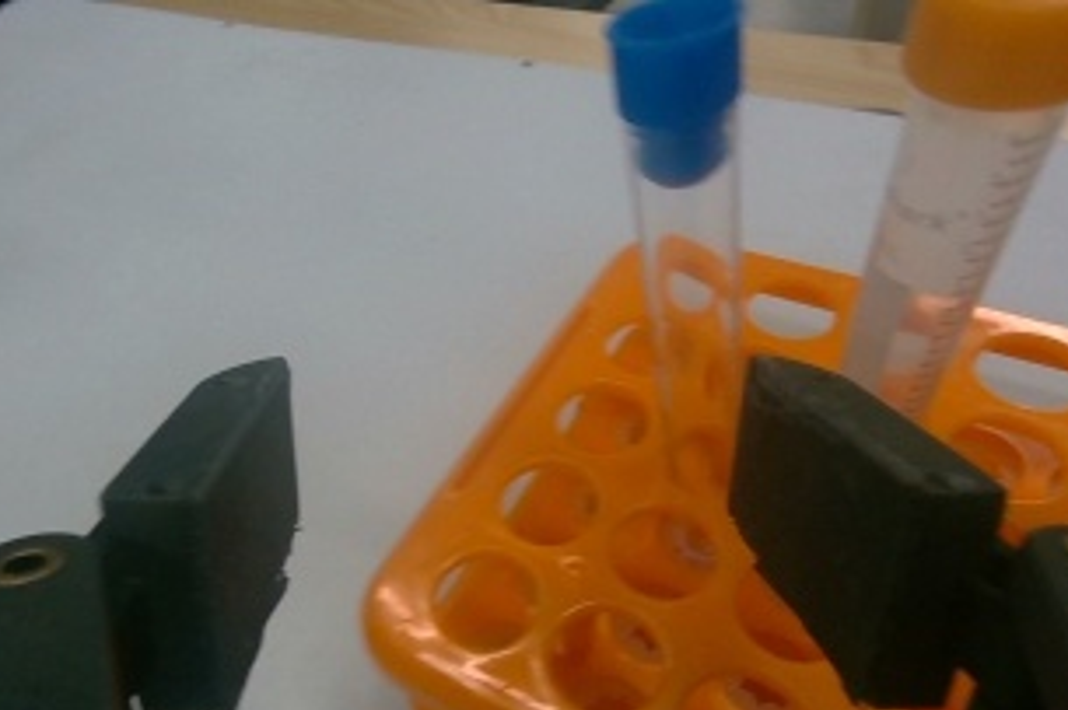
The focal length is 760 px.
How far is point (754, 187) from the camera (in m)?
0.272
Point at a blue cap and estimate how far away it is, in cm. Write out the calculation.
Pixel: (702, 75)
Opposite edges: (617, 95), (736, 89)
Size in pixels = √((736 - 617)² + (95 - 89)²) = 119 px
True size ≈ 1.4 cm
Depth = focal length · true size / size in pixels = 760 · 1.4 / 119 = 8.9 cm
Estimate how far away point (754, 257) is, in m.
0.176
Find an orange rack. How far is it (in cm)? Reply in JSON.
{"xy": [600, 655], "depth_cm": 12.5}
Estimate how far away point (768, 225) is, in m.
0.256
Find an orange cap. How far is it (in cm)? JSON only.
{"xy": [999, 54], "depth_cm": 7.8}
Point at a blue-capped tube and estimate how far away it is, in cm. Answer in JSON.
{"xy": [702, 187], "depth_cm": 10.1}
